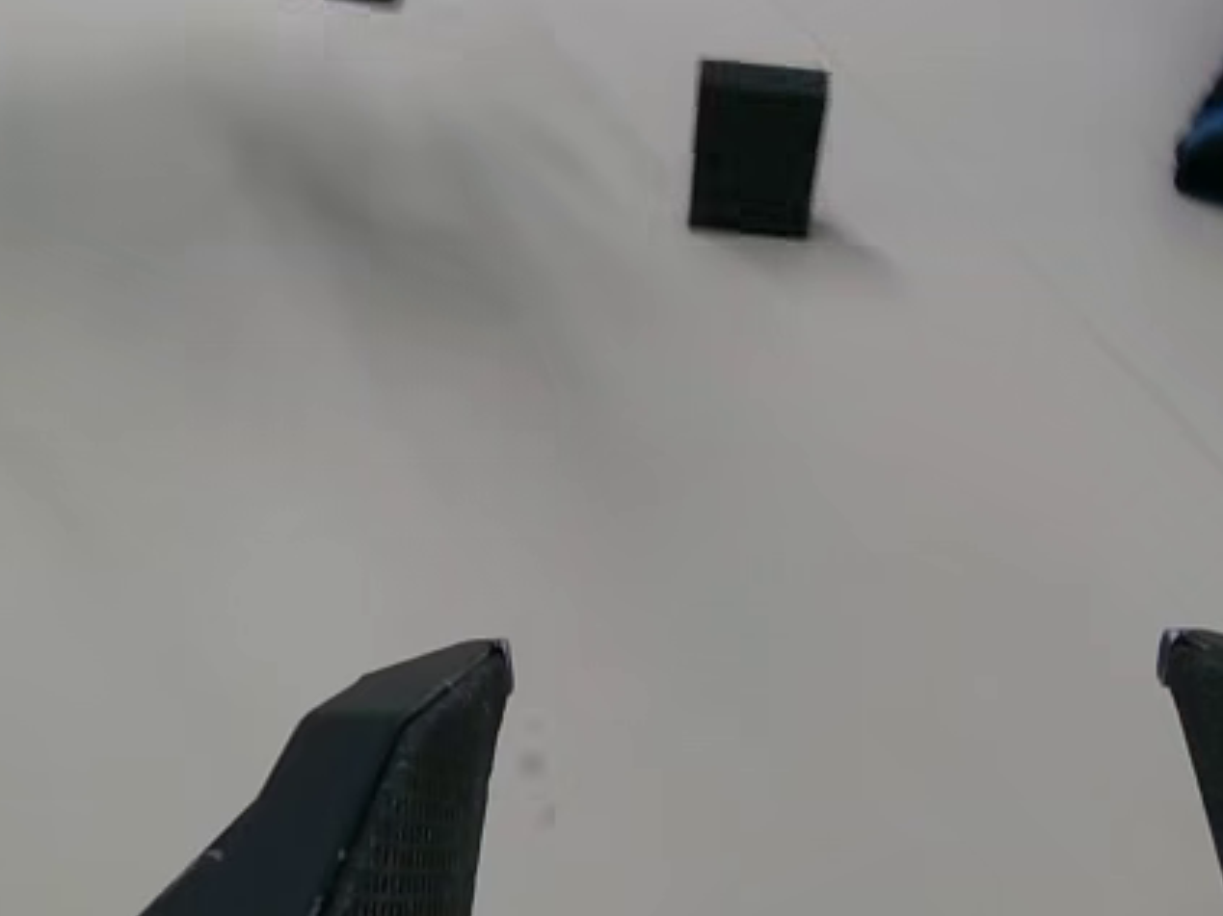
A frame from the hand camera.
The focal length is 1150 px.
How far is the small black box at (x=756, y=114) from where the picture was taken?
347 mm
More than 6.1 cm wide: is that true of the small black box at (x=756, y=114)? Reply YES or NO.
NO
